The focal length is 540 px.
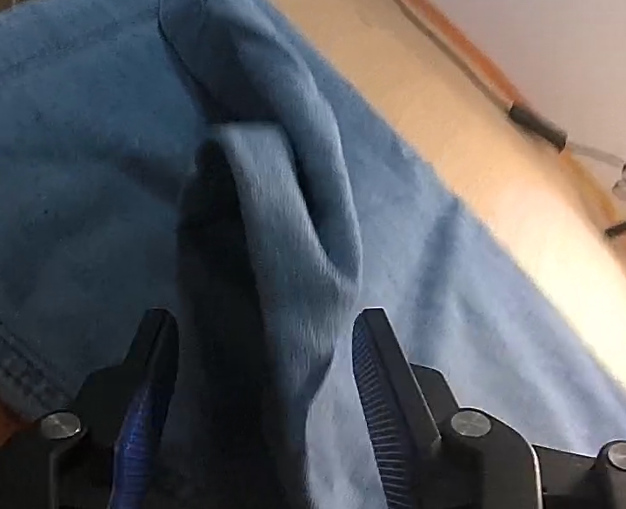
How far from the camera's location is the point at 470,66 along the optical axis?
50.7 centimetres

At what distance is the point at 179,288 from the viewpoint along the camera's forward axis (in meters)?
0.16

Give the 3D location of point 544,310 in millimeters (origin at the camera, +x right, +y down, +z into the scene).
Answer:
(146, 38, 315)

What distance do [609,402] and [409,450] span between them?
311mm

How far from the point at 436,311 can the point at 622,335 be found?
27.8 cm

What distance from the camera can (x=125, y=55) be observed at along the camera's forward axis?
196mm

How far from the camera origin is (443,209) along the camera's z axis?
289mm

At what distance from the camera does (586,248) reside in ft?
1.48

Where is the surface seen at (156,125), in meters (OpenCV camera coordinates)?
(-0.057, -0.047, 0.185)

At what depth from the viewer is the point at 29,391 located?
0.391 ft

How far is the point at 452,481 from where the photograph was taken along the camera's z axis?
7.5cm

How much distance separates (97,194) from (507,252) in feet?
0.83

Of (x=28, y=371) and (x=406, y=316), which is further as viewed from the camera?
(x=406, y=316)

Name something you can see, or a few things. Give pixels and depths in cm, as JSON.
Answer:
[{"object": "tan bed", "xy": [459, 93], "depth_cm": 44.3}]

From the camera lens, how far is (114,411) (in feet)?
0.26

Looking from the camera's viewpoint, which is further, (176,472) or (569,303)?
(569,303)

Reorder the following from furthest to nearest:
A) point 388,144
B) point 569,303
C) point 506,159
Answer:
1. point 506,159
2. point 569,303
3. point 388,144

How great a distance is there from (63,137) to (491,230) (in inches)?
10.31
